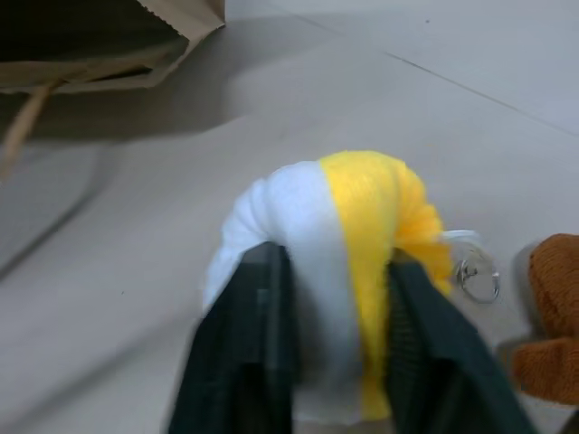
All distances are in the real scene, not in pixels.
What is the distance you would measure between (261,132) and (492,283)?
120 millimetres

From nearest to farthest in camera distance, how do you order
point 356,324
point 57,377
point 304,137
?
point 356,324
point 57,377
point 304,137

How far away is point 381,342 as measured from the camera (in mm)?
76

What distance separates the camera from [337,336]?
7.6 centimetres

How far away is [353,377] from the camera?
0.077 metres

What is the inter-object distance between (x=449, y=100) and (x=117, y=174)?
17.2 centimetres

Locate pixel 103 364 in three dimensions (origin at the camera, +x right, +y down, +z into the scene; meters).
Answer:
(-0.059, 0.049, 0.115)

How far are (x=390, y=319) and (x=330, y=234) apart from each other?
0.072 feet

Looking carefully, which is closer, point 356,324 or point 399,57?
point 356,324

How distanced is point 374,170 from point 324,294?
0.109 ft

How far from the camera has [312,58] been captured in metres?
0.215

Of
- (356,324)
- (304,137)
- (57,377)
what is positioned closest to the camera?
(356,324)

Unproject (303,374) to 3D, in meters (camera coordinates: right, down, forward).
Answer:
(0.004, 0.035, 0.078)

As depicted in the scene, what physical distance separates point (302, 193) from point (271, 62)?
15.5cm

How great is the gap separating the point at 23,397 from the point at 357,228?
0.380ft

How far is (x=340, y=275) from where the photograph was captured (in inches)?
2.99

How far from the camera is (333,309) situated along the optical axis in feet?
0.248

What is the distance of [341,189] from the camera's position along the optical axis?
82 mm

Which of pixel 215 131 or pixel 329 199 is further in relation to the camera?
pixel 215 131

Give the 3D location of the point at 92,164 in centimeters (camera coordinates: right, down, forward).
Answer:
(-8.9, -2.4, 16.5)

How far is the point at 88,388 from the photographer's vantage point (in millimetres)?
111

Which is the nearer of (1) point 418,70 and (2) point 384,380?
(2) point 384,380

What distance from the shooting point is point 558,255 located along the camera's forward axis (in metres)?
0.124
